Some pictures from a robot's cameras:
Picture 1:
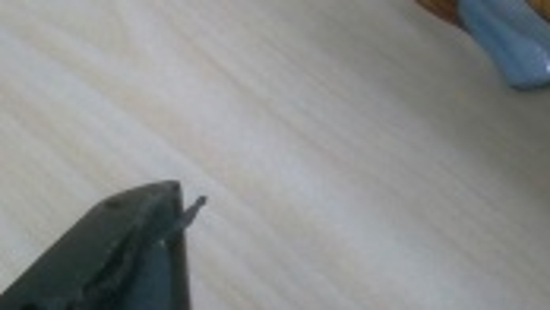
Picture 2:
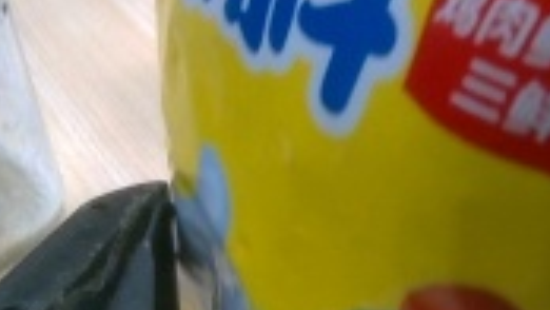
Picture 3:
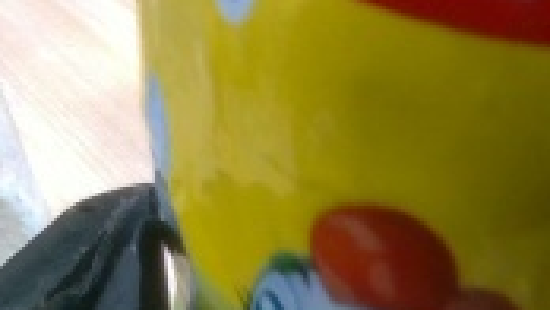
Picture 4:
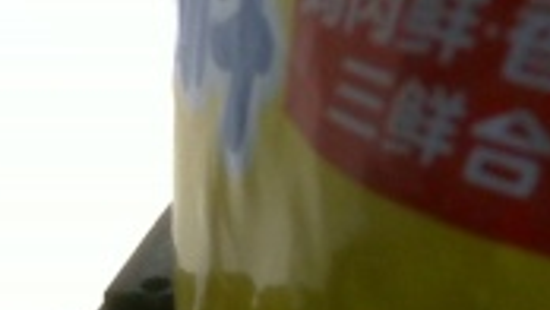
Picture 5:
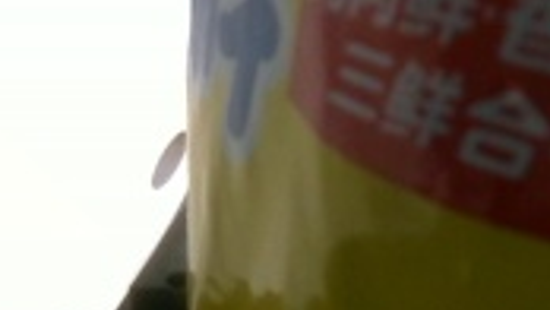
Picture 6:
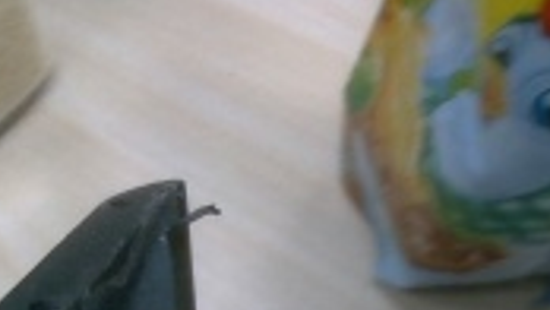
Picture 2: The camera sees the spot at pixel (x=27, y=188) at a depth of 19.7 centimetres.
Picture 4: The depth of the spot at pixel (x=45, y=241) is 26.6 centimetres.
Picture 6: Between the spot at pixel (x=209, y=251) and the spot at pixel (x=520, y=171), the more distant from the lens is the spot at pixel (x=209, y=251).
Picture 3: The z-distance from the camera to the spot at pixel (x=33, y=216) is 19.3 centimetres.
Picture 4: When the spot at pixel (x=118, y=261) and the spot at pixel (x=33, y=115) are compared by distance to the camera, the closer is the spot at pixel (x=33, y=115).
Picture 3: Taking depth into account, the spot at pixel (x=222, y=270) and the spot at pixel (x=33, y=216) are 14.0 centimetres apart.
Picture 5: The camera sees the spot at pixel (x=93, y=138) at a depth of 42.9 centimetres.
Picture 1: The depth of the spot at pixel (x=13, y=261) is 14.2 centimetres.
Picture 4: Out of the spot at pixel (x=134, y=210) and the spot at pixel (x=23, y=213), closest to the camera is the spot at pixel (x=23, y=213).
